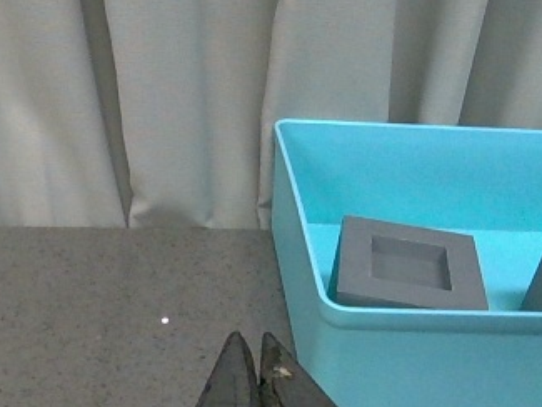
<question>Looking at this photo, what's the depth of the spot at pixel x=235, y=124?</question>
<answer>572 millimetres</answer>
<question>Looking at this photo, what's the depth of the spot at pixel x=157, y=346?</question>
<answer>471 millimetres</answer>
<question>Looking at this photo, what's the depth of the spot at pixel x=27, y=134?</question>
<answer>539 millimetres</answer>
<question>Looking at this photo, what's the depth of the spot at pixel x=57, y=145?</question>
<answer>545 millimetres</answer>
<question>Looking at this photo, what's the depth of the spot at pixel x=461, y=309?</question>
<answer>411 millimetres</answer>
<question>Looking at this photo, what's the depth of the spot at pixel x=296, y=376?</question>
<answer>88 millimetres</answer>
